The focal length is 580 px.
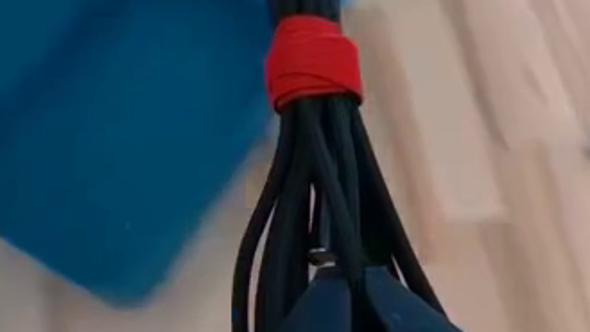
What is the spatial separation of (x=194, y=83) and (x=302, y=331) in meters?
0.332

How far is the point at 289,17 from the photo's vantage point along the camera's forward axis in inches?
4.94

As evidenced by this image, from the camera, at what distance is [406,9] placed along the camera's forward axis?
1.429ft

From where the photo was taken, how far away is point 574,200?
36.2cm

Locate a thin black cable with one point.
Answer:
[307, 133]

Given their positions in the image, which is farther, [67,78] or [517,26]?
[517,26]

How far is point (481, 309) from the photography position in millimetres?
324

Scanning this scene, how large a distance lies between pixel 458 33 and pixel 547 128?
9.5 centimetres

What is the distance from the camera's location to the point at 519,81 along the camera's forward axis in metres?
0.407

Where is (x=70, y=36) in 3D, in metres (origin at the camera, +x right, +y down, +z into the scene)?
(-0.155, -0.089, 0.406)

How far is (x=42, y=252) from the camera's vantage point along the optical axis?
327 millimetres

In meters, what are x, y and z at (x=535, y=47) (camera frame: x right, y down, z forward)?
(0.175, -0.086, 0.423)

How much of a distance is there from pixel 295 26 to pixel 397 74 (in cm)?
29.2

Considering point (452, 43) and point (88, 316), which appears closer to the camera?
point (88, 316)

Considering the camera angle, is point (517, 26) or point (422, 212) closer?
point (422, 212)

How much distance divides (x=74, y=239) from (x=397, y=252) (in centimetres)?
26.0

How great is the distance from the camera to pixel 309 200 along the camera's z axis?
0.384ft

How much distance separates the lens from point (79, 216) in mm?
340
